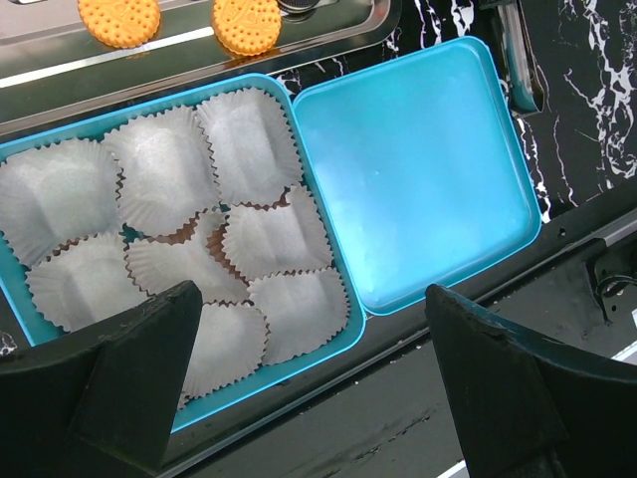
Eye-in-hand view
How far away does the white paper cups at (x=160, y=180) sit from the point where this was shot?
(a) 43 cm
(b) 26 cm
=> (b)
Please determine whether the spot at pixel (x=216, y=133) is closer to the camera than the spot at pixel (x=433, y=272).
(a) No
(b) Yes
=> (b)
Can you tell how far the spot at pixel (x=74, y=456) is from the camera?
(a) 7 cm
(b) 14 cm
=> (a)
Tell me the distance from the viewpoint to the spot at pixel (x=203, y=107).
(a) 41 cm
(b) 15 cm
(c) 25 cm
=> (c)
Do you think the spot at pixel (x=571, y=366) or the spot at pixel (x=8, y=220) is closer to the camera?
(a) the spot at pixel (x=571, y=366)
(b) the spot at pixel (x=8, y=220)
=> (a)
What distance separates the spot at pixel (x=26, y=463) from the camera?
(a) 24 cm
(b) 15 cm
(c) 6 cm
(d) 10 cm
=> (c)
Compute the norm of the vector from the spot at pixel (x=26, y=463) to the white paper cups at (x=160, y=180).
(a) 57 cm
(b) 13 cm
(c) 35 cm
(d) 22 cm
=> (d)
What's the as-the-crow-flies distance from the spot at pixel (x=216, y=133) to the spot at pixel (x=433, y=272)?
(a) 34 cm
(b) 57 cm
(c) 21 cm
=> (c)
